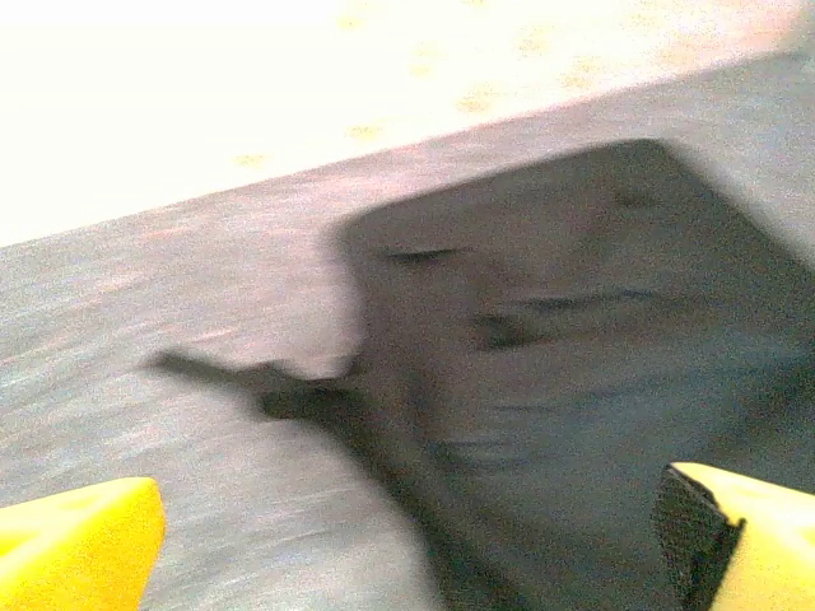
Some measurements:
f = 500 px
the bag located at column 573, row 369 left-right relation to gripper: Right
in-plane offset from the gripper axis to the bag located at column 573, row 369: 86 mm to the right and 71 mm down
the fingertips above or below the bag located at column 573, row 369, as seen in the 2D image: Below
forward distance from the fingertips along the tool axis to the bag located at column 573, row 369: 152 mm
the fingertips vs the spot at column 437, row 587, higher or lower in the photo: Higher
